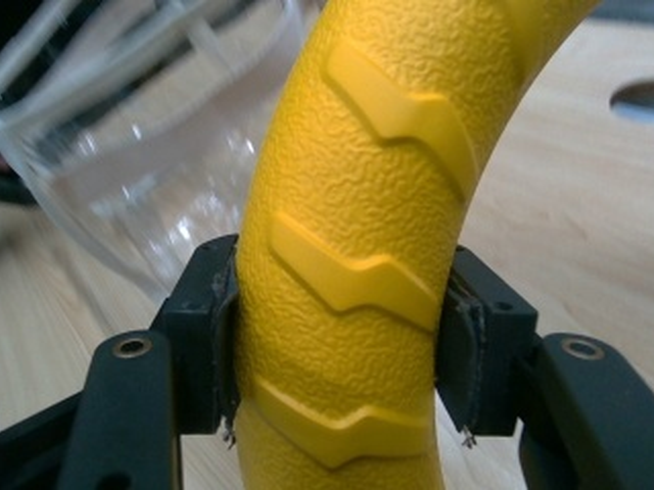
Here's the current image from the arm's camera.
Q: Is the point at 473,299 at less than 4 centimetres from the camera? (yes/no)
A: no
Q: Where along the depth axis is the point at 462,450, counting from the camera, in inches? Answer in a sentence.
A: Looking through the camera, the point at 462,450 is about 9.5 inches away.
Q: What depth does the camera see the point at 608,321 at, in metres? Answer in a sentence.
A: From the lens, the point at 608,321 is about 0.264 metres away.
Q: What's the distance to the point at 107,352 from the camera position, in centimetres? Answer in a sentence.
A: The point at 107,352 sits 6.5 centimetres from the camera.
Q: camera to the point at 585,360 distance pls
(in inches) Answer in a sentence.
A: The z-distance from the camera to the point at 585,360 is 2.7 inches.
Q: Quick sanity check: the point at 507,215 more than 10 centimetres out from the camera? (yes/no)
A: yes
